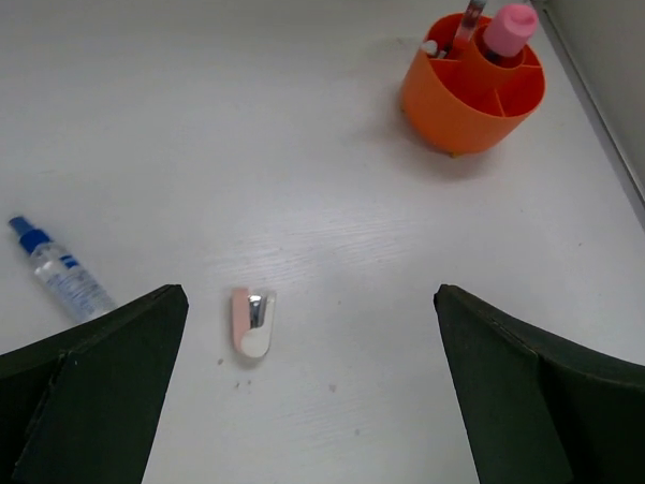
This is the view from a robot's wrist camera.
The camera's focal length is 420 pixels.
- the spot at (179, 475)-the spot at (501, 355) closer to camera: spot at (501, 355)
- the spot at (448, 184) camera distance (centimetres): 51
- farther from camera (the spot at (577, 401) vs the spot at (254, 140)): spot at (254, 140)
- distance the spot at (448, 184) to the spot at (393, 480) (centimetres): 33
- the spot at (478, 397) z-depth (centimetres): 11
- camera depth of the spot at (393, 480) (centimetres): 38
- measured distance the spot at (478, 397) to the spot at (501, 355) (centimetres): 2
